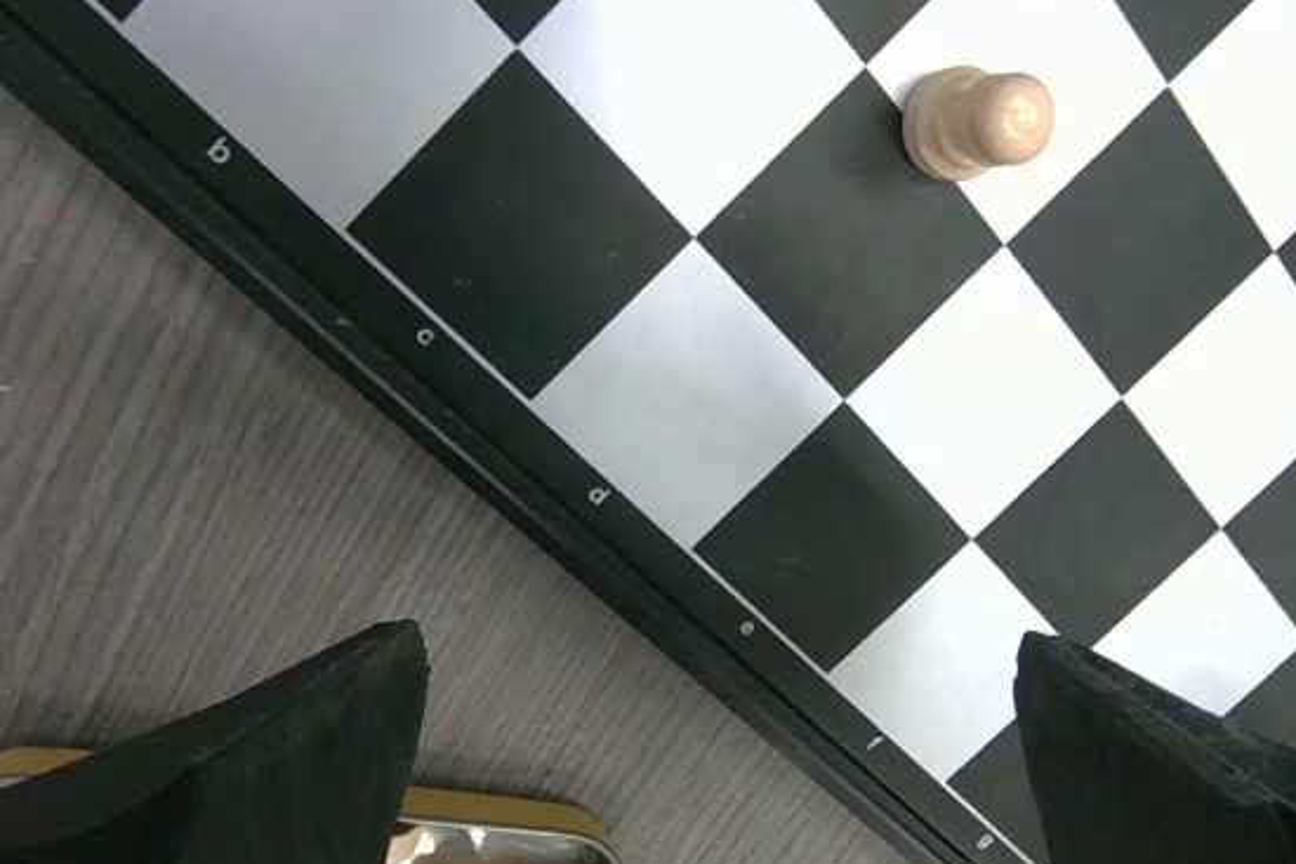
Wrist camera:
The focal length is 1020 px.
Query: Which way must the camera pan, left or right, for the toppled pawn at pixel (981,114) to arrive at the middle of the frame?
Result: right
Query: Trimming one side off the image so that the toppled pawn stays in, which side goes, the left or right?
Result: left
